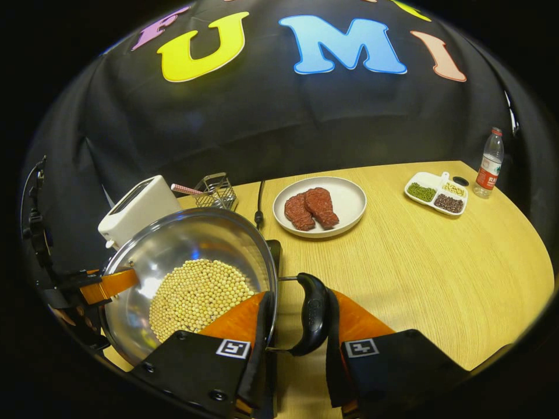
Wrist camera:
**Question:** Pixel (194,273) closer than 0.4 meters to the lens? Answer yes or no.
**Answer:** Yes.

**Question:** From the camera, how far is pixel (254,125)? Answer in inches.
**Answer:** 19.5 inches, roughly.

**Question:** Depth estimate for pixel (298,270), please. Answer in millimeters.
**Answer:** It's roughly 293 millimeters from the lens.

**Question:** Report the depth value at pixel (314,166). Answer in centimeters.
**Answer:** I'd estimate 57.1 centimeters.

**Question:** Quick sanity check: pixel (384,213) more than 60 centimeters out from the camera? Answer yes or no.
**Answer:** No.

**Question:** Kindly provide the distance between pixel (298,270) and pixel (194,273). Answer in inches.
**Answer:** Around 6.5 inches, point to point.

